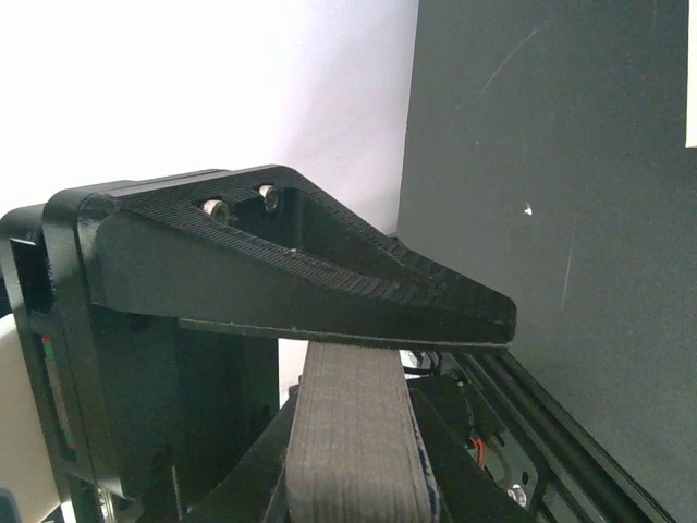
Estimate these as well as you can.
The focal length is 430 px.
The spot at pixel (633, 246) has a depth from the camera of 8.6 inches.
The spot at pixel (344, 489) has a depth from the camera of 2.7 inches.
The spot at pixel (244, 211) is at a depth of 3.9 inches.
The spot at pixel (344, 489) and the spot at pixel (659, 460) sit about 8.7 inches from each other.
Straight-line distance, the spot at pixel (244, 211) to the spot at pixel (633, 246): 8.3 inches.
